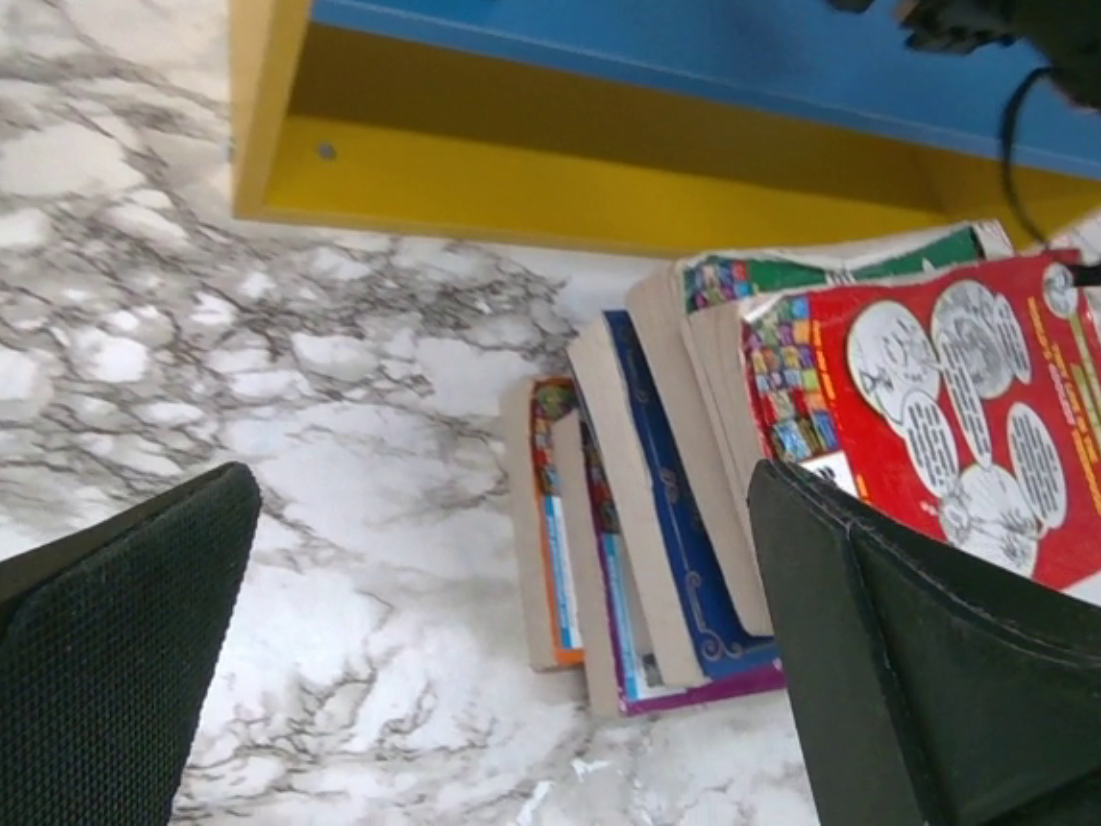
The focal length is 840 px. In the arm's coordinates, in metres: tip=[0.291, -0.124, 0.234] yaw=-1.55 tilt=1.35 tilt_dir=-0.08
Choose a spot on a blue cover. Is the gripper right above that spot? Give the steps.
Blue cover: pixel (734, 652)
Spot straight below the gripper: (289, 647)
Offset right in the image ≈ 0.143 m
Offset up in the image ≈ -0.008 m
Image right, in the arm's axes = (cos(yaw), sin(yaw)) = (cos(-1.55), sin(-1.55)) = (0.021, -1.000)
Image up, in the arm's axes = (-sin(yaw), cos(yaw)) = (1.000, 0.021)
Move = offset right · image right + offset up · image up = 0.143 · (0.021, -1.000) + (-0.008) · (1.000, 0.021) = (-0.005, -0.143) m
Goal = tip + move = (0.291, -0.124) + (-0.005, -0.143) = (0.286, -0.267) m
Length of the move = √((-0.005)² + (-0.143)²) = 0.143 m
Lined up (within 0.02 m)? 0.143 ≥ 0.02, so no
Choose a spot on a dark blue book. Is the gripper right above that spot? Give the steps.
Dark blue book: pixel (621, 404)
Spot straight below the gripper: (289, 647)
Offset right in the image ≈ 0.101 m
Offset up in the image ≈ 0.083 m
Image right, in the arm's axes = (cos(yaw), sin(yaw)) = (cos(-1.55), sin(-1.55)) = (0.021, -1.000)
Image up, in the arm's axes = (-sin(yaw), cos(yaw)) = (1.000, 0.021)
Move = offset right · image right + offset up · image up = 0.101 · (0.021, -1.000) + 0.083 · (1.000, 0.021) = (0.085, -0.099) m
Goal = tip + move = (0.291, -0.124) + (0.085, -0.099) = (0.376, -0.223) m
Length of the move = √(0.085² + (-0.099)²) = 0.130 m
Lined up (within 0.02 m)? 0.130 ≥ 0.02, so no
